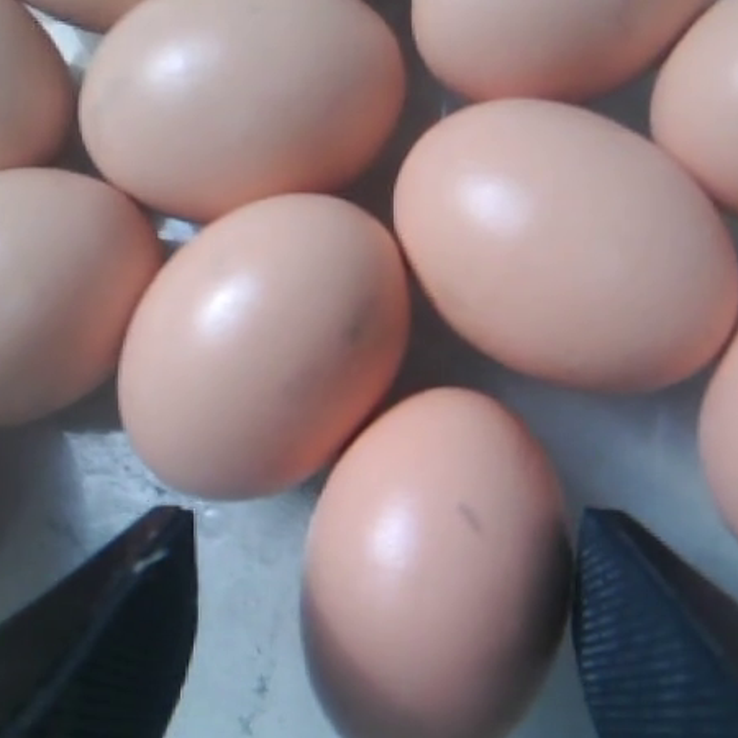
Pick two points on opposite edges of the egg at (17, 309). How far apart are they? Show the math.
Physical size ~ 4.2 cm
Opposite edges: (17, 169), (17, 423)
Apparent size = 423 - 169 = 254 px
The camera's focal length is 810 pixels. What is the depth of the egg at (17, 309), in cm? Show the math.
Depth = focal length * physical size / apparent size = 810 * 4.2 / 254 = 13.4 cm
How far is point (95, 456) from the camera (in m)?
0.160
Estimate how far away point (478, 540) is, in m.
0.105
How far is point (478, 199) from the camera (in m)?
0.112
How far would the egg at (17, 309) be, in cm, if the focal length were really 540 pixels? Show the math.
Depth = focal length * physical size / apparent size = 540 * 4.2 / 254 = 8.9 cm
